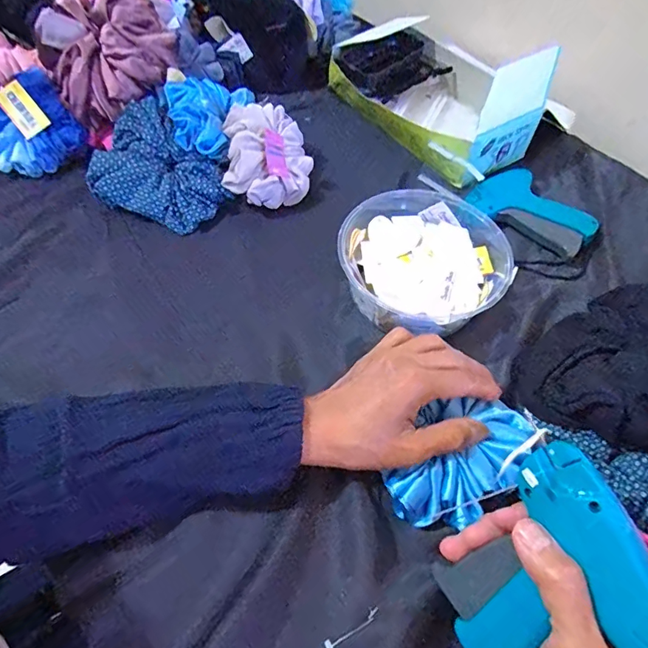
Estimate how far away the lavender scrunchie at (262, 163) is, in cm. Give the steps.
Edges: (268, 102), (268, 209)
Real size: about 11.2 cm
Size in pixels = 209 - 102 = 107 px
Focal length: about 460 px
Distance = focal length * real size / size in pixels = 460 * 11.2 / 107 = 48.1 cm
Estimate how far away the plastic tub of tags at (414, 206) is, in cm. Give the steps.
Edges: (339, 262), (515, 263)
Real size: about 15.7 cm
Size in pixels = sqrt((515 - 339)^2 + (263 - 262)^2) = 176 px
Distance = focal length * real size / size in pixels = 460 * 15.7 / 176 = 41.0 cm
